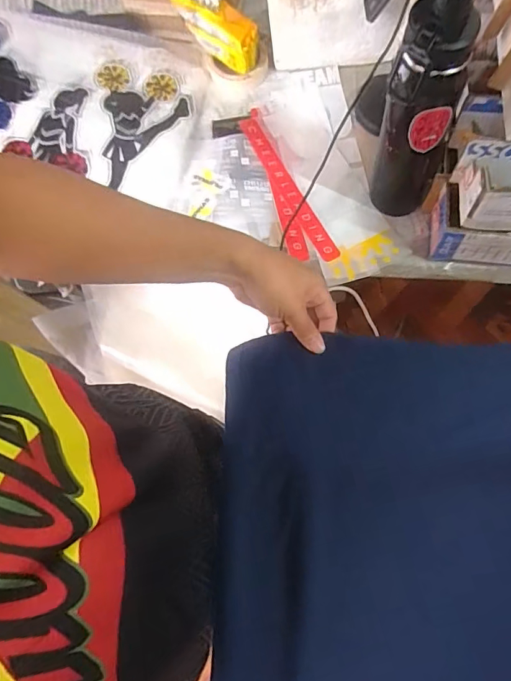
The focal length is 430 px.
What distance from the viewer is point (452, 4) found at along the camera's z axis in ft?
1.321

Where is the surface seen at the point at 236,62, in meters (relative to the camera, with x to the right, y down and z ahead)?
(-0.015, -0.425, 0.744)

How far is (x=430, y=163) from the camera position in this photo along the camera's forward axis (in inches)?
23.26

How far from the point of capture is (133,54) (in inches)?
31.27

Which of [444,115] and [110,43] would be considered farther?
[110,43]

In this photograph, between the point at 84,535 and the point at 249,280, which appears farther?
the point at 249,280

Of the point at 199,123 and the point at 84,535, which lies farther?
the point at 199,123

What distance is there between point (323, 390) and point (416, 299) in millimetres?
1134

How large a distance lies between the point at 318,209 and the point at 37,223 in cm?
40.6

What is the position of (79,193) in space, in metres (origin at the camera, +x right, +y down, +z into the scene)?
(-0.125, -0.105, 0.365)

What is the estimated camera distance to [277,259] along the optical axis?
417mm

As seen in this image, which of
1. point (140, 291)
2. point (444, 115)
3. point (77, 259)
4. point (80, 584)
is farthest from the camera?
point (140, 291)

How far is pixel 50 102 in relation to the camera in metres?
0.759

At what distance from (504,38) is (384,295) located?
0.962 metres

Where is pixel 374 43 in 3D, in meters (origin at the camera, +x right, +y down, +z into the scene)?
(0.199, -0.454, 0.709)

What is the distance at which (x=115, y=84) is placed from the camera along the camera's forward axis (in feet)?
2.551

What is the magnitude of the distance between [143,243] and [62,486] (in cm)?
22.3

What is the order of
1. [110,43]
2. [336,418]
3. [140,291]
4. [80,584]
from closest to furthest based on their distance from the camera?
[80,584] < [336,418] < [110,43] < [140,291]

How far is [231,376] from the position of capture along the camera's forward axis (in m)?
0.462

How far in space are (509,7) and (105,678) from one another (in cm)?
71.2

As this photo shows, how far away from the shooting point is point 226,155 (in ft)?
2.322

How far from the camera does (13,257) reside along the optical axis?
0.374m

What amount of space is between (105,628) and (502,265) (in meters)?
0.621
